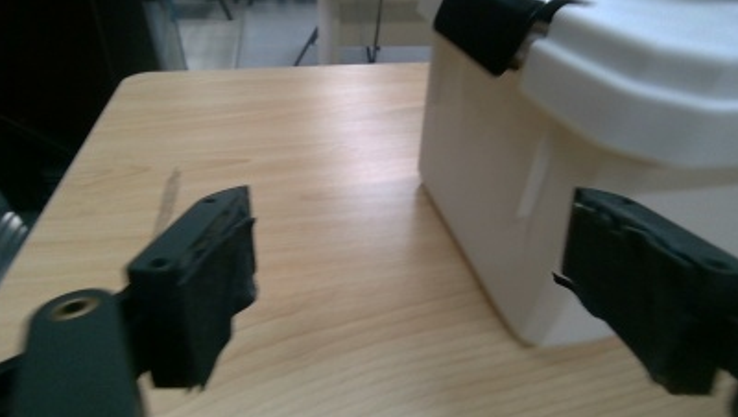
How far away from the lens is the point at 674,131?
10.8 centimetres

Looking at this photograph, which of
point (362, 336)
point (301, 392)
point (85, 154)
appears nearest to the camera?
point (301, 392)

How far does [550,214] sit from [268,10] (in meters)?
3.45

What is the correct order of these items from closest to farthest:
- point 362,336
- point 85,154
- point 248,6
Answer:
point 362,336, point 85,154, point 248,6

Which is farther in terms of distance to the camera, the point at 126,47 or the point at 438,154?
the point at 126,47

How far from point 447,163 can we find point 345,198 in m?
0.08

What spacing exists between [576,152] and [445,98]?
0.11 m

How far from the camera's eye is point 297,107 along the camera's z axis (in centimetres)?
38.1

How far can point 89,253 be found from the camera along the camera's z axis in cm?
22.5

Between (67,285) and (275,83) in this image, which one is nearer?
(67,285)

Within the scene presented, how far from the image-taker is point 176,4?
10.073 ft

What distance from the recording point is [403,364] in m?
0.19

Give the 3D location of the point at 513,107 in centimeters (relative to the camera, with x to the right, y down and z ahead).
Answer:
(5.9, -4.1, 16.1)

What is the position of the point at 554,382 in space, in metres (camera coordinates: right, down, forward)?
(0.085, 0.080, 0.183)

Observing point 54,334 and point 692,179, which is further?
point 692,179

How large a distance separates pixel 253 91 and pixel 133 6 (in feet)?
3.27

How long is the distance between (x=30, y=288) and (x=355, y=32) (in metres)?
1.44

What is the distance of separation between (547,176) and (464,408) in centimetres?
10.4

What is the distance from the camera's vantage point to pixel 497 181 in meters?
0.18

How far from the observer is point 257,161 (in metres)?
0.31

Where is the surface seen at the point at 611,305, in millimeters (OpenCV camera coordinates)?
(52, 21, 86)

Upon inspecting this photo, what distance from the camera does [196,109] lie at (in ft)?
1.20

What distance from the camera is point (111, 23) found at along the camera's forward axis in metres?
1.04
